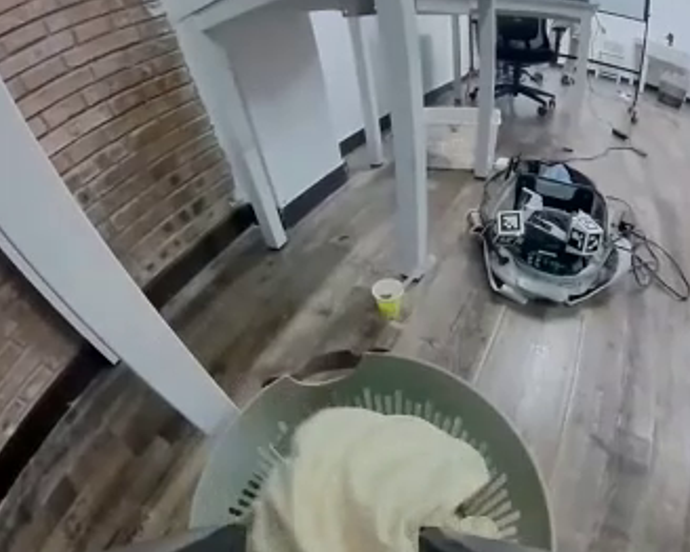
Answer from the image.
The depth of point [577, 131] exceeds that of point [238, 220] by 1.8 feet.
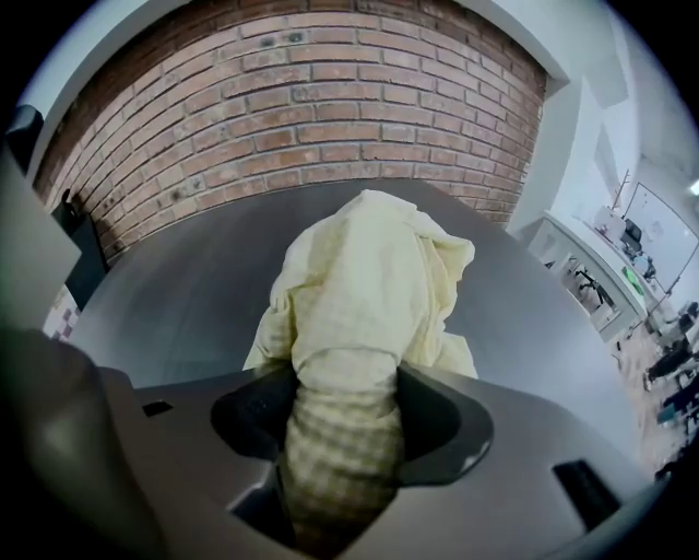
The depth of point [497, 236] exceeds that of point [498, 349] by 0.4 feet.
